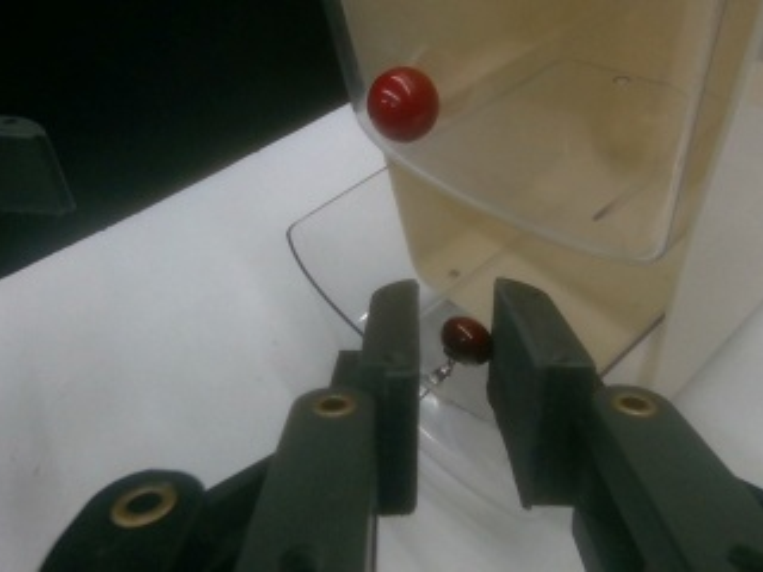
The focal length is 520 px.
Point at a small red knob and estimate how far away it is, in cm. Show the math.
Position in the image: (401, 94)
Opposite edges: (402, 67), (402, 141)
Size in pixels = 141 − 67 = 74 px
Real size ≈ 1.6 cm
Depth = focal length × real size / size in pixels = 520 × 1.6 / 74 = 11.2 cm
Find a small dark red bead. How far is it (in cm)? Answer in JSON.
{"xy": [463, 332], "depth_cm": 8.6}
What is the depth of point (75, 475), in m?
0.228
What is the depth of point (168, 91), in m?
0.365
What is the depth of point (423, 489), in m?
0.198
